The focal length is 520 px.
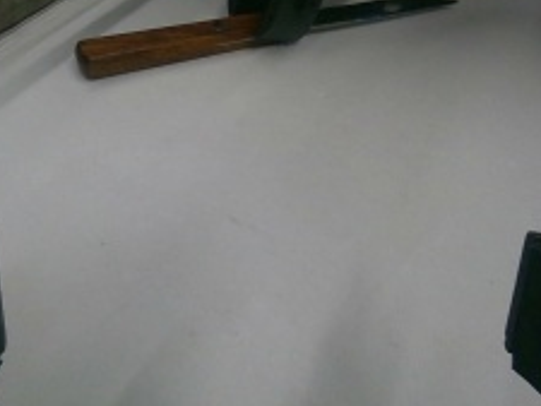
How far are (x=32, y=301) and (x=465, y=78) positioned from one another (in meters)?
0.21

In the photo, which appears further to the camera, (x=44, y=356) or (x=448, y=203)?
(x=448, y=203)

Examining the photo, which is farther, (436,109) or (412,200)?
(436,109)

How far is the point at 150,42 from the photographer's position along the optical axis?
21.2 cm

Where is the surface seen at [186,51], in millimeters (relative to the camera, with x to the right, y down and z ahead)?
(-36, -64, 220)

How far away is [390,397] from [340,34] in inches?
7.01

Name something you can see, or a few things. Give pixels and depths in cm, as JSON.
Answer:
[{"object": "knife", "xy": [167, 46], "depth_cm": 21.4}]

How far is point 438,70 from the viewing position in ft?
0.83

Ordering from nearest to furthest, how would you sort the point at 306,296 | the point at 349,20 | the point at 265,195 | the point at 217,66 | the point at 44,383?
the point at 44,383, the point at 306,296, the point at 265,195, the point at 217,66, the point at 349,20

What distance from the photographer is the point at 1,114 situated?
18.2 centimetres

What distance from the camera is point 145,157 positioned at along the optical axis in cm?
18.1

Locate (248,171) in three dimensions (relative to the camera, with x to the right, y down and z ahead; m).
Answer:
(-0.008, -0.011, 0.187)

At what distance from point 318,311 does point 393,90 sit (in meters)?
0.12

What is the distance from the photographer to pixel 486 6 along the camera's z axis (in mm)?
307

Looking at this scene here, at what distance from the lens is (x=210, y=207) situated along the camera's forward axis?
17.2cm

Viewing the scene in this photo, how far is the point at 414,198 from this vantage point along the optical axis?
0.19 meters

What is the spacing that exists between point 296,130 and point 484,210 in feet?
0.24

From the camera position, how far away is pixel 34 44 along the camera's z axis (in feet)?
0.70
